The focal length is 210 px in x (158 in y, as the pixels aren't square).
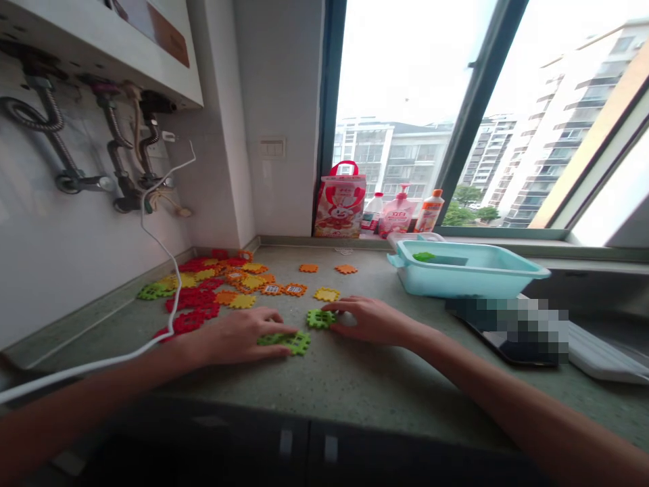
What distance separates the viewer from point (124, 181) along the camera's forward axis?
13.61 inches

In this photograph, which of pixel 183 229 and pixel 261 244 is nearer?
pixel 183 229

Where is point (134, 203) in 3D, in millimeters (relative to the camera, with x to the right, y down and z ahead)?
(-398, -111, 368)

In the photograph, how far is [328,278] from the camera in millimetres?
578

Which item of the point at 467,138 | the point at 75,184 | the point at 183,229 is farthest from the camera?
the point at 467,138

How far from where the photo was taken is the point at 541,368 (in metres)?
0.39

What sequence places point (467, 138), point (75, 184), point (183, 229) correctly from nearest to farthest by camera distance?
point (75, 184) < point (183, 229) < point (467, 138)

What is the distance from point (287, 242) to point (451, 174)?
0.66 meters

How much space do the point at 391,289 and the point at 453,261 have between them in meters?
0.20

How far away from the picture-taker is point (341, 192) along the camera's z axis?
0.69 metres

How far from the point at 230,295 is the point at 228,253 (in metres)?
0.23

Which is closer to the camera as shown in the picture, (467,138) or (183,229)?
(183,229)

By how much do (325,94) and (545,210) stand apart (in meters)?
1.04

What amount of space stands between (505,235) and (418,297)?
749 mm

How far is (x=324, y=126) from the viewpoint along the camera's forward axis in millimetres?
699

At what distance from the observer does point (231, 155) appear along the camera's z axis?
51.1cm

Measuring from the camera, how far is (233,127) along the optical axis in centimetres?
51.3

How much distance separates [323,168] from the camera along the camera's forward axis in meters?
0.78

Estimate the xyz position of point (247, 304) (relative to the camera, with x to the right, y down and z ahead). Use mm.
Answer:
(-171, 176, 434)

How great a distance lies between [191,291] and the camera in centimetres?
45.6

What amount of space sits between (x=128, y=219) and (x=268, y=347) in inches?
17.35

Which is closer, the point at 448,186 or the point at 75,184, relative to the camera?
the point at 75,184

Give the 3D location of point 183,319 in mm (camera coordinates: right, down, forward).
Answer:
(-278, 198, 367)
